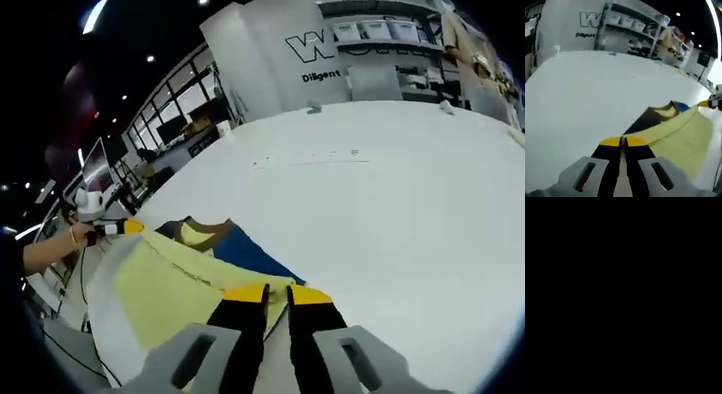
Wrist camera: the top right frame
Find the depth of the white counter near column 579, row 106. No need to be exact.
About 0.19 meters.
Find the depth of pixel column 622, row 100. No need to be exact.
About 0.25 meters.
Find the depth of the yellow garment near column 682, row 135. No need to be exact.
About 0.18 meters.
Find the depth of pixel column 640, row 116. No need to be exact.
About 0.20 meters.
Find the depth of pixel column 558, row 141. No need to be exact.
About 0.11 meters.
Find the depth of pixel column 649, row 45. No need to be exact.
About 2.79 meters.
